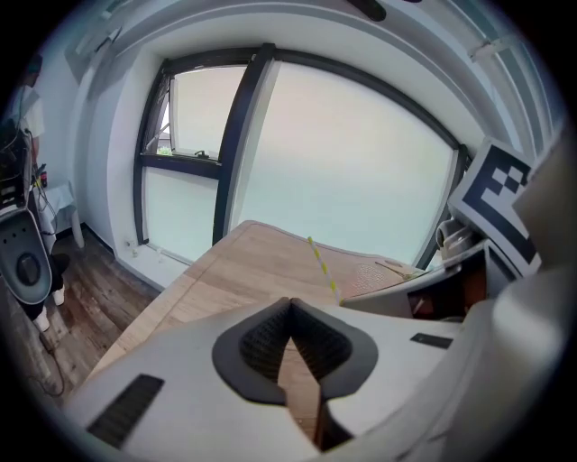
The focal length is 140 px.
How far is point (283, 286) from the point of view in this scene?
0.255 m

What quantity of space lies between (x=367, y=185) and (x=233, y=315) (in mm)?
953

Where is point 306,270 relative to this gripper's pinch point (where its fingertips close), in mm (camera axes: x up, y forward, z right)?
(-48, 217, 38)

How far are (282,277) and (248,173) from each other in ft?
2.407

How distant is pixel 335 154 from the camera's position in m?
0.736

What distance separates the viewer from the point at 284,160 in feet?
2.518

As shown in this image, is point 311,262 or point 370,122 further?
point 370,122

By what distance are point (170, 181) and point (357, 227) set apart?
1.393m

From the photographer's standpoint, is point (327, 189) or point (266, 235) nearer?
point (266, 235)

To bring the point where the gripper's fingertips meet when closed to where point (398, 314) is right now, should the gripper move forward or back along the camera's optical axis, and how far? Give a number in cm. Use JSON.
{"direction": "back", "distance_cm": 4.6}

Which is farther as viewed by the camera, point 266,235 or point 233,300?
point 266,235

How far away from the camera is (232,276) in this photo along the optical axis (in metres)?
0.240

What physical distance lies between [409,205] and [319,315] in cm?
115.5

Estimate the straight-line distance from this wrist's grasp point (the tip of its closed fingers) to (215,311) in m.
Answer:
0.140

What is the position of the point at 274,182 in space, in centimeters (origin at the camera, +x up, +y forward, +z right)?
(28.9, 81.5, -8.1)

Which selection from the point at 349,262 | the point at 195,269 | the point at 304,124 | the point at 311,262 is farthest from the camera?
the point at 304,124

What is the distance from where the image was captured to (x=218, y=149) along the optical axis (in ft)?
3.081

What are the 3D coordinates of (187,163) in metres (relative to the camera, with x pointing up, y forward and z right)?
(0.425, 0.713, -0.650)

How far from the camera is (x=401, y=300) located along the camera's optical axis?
0.207ft

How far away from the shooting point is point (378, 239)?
89.3 centimetres

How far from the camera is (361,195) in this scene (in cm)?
80.3

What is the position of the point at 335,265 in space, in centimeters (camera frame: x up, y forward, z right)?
(-10.8, 38.5, 14.3)

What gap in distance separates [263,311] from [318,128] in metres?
0.917

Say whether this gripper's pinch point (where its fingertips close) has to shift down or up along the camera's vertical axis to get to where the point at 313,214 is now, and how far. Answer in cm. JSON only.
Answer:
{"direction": "up", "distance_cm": 15.1}

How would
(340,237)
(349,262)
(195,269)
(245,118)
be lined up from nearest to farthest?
1. (195,269)
2. (349,262)
3. (245,118)
4. (340,237)

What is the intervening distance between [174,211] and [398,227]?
1.720 metres

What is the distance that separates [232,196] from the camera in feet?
2.626
